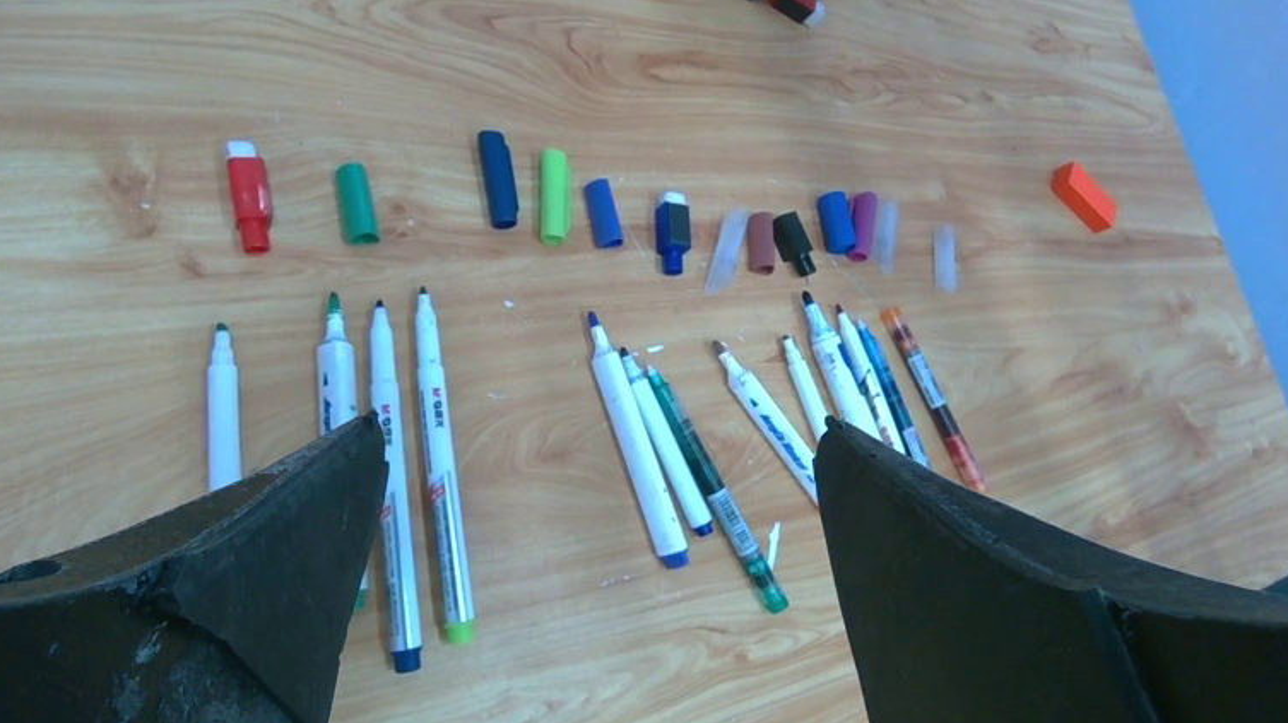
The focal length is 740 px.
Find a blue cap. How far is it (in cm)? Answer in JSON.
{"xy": [602, 209], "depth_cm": 33.3}
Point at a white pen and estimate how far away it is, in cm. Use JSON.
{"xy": [442, 462], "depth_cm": 26.9}
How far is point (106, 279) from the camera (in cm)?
24.5
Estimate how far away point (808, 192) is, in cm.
40.7
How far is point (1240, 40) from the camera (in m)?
0.643
